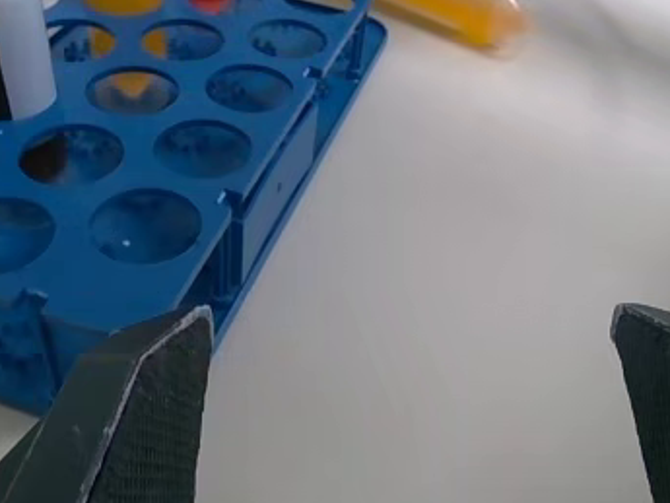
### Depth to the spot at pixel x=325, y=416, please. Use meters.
0.215 meters.

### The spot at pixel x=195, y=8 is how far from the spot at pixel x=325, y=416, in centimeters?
16.1 centimeters.

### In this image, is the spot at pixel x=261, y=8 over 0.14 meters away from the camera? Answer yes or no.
Yes.

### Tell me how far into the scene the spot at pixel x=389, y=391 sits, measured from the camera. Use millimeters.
224 millimeters.

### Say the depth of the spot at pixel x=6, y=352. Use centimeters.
20.1 centimeters.

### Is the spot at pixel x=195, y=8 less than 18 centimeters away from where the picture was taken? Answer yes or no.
No.

